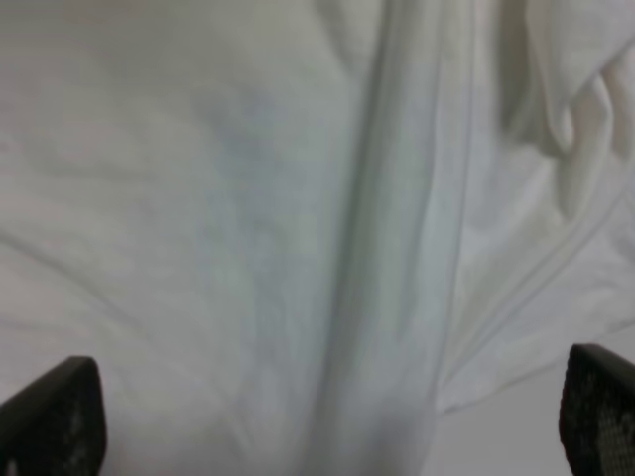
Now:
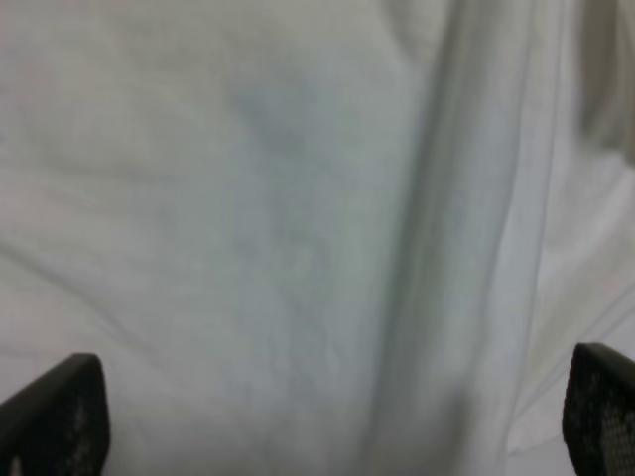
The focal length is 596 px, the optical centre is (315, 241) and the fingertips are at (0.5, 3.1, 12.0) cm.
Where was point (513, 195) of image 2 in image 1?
[435, 185]
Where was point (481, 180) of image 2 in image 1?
[407, 174]
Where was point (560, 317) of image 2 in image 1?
[482, 290]
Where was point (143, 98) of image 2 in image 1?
[128, 111]
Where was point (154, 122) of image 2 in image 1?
[138, 131]
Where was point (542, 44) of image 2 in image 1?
[455, 55]
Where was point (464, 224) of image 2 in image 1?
[394, 212]
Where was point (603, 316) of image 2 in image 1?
[520, 288]
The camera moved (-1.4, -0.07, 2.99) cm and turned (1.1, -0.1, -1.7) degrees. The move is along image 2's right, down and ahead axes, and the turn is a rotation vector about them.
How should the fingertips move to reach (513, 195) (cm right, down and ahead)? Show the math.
Same point in image 1: (435, 185)
Lens distortion: small
With the camera's turn undone = (435, 185) rotated by (-1.1, 0.1, 1.7) degrees = (437, 200)
Shift in x = 437 - 513 = -76 px
Pixels from centre = 437 - 315 = 122 px
Depth = (focal length × move right - pixels from centre × move ahead) / shift = (596 × (-1.4) - 122 × 2.99) / (-76) = (-834.4 - 364.78) / (-76) = -1199.18 / (-76) = 15.8 cm
Right of the camera = (x - centre x) × depth / focal length = (513 - 315) × 15.8 / 596 = 5.2 cm
Down from the camera = (y - centre y) × depth / focal length = (195 - 241) × 15.8 / 596 = -1.2 cm
Offset = (right, down, depth) - fingertips = (5.2, -1.2, 15.8) - (0.5, 3.1, 12.0) = (4.7, -4.3, 3.8) cm
Is that point where the fingertips would close? no
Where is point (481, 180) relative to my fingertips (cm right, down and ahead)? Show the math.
Same point in image 1: (407, 174)
Lens distortion: small
With the camera's turn undone = (407, 174) rotated by (-1.1, 0.1, 1.7) degrees = (410, 188)
Shift in x = 410 - 481 = -71 px
Pixels from centre = 410 - 315 = 95 px
Depth = (focal length × move right - pixels from centre × move ahead) / shift = (596 × (-1.4) - 95 × 2.99) / (-71) = (-834.4 - 284.05) / (-71) = -1118.45 / (-71) = 15.8 cm
Right of the camera = (x - centre x) × depth / focal length = (481 - 315) × 15.8 / 596 = 4.4 cm
Down from the camera = (y - centre y) × depth / focal length = (180 - 241) × 15.8 / 596 = -1.6 cm
Offset = (right, down, depth) - fingertips = (4.4, -1.6, 15.8) - (0.5, 3.1, 12.0) = (3.9, -4.7, 3.8) cm
Is that point where the fingertips would close? no
